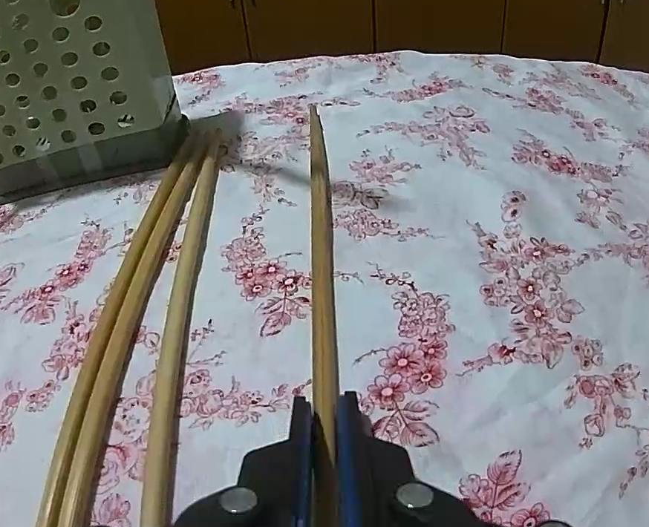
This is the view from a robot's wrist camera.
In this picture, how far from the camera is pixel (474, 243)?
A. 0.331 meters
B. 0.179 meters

B

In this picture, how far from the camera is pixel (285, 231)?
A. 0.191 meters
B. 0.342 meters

A

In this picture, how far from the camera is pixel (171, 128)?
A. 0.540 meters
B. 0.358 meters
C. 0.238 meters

C

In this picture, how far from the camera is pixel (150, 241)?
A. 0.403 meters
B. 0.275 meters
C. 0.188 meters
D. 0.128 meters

C

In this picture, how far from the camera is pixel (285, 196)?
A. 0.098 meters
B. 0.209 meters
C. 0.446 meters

B

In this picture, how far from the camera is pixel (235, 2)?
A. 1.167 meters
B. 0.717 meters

A

